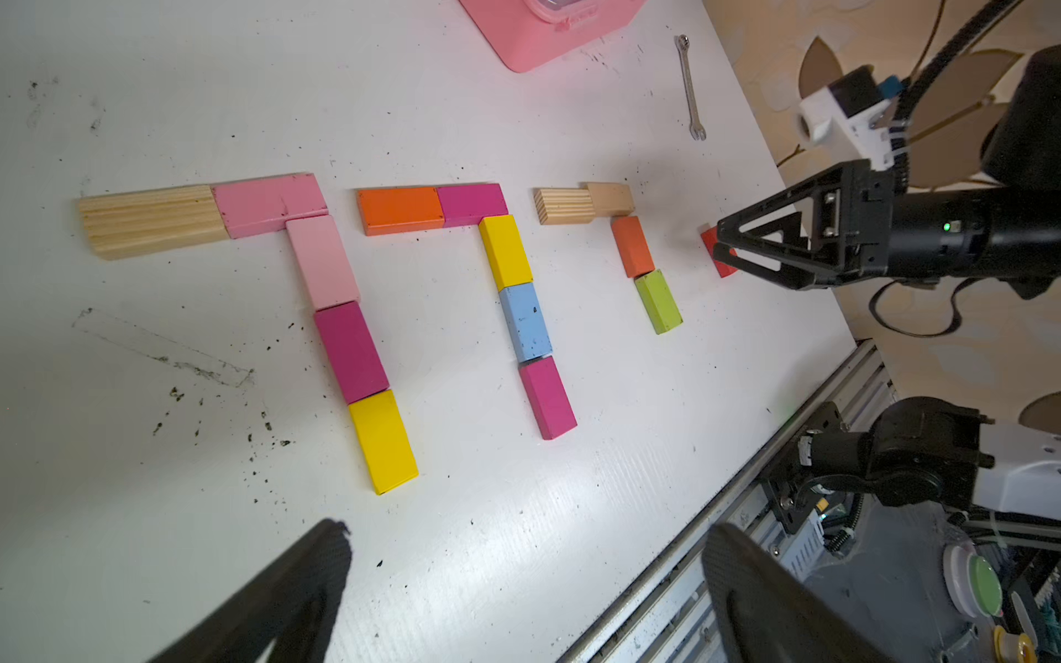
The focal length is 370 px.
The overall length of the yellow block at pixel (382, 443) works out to 5.8cm.
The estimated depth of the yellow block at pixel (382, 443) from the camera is 24.2cm.
